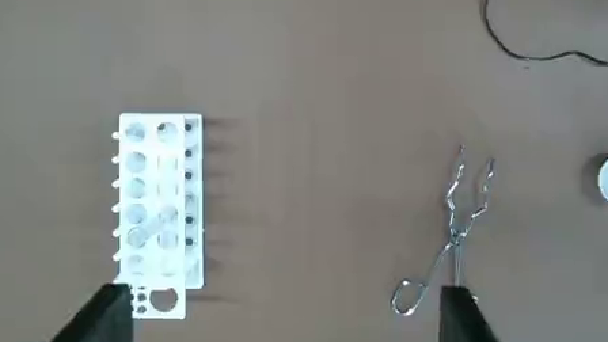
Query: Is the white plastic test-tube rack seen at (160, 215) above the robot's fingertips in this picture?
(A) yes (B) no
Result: (A)
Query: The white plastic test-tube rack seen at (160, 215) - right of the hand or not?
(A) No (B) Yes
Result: (A)
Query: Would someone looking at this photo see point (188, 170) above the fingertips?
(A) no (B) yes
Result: (B)
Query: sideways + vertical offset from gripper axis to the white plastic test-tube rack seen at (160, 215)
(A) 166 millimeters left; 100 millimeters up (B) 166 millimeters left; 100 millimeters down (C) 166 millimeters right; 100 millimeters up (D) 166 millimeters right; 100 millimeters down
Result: (B)
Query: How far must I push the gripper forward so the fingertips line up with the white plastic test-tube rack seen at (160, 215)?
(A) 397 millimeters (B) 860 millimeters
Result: (A)
